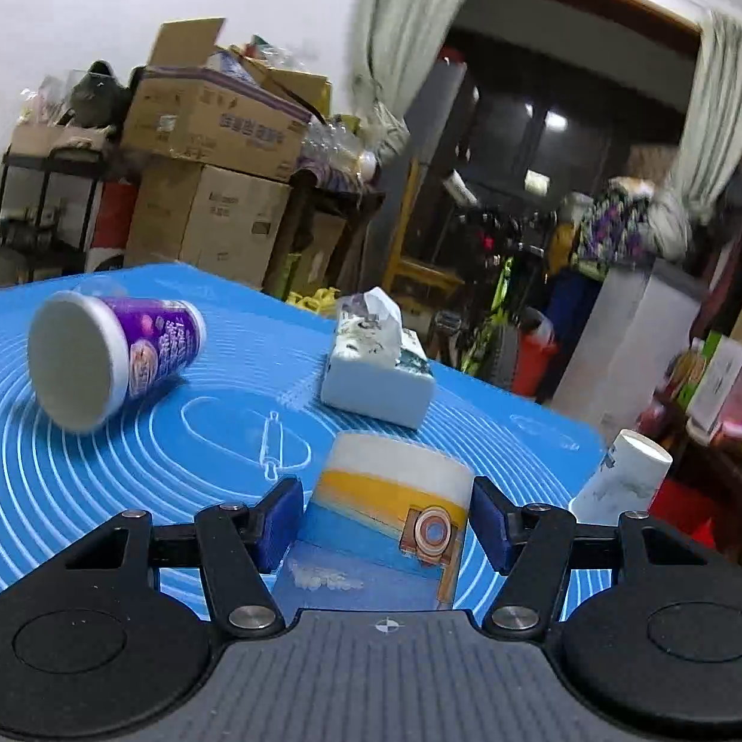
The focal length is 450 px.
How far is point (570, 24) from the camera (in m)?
2.10
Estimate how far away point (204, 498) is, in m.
0.22
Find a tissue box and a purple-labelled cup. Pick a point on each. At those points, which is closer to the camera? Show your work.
Tissue box: pixel (399, 392), depth ≈ 36.6 cm
Purple-labelled cup: pixel (94, 352), depth ≈ 20.0 cm
Depths: 20.0 < 36.6
Closer: purple-labelled cup
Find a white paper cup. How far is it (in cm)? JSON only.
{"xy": [632, 471], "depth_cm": 29.2}
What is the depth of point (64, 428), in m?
0.21
